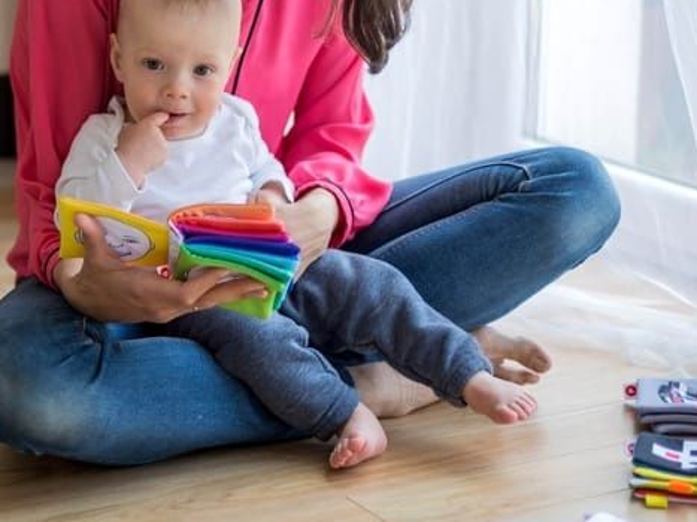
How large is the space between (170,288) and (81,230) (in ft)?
0.34

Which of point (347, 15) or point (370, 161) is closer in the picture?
point (347, 15)

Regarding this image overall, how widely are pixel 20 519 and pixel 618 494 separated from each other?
1.98 ft

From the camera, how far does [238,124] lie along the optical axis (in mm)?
1944

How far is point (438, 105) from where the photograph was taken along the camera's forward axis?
8.75ft

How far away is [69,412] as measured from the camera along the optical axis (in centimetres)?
177

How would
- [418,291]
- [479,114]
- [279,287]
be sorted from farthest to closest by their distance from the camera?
1. [479,114]
2. [418,291]
3. [279,287]

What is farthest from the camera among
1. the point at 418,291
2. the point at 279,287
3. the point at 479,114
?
the point at 479,114

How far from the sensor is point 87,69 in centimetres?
188

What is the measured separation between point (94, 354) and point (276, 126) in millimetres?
400

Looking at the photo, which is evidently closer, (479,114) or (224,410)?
(224,410)

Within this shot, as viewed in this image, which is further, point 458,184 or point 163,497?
point 458,184

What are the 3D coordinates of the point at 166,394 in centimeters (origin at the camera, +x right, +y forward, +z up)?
(-19, 184, -14)

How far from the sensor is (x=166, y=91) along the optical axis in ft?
6.04

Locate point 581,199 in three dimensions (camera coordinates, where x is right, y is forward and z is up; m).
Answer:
(0.26, 2.08, 0.07)

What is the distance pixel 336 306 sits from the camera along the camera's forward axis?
1.97 metres

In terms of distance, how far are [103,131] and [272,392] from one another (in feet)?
1.06

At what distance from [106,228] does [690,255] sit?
39.3 inches

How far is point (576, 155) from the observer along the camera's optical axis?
2117 mm

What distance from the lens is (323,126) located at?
6.90ft

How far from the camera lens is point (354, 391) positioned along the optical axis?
1933 mm

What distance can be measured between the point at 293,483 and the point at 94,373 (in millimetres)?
235

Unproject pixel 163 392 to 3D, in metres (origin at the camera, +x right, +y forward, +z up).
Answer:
(-0.19, 1.83, -0.13)
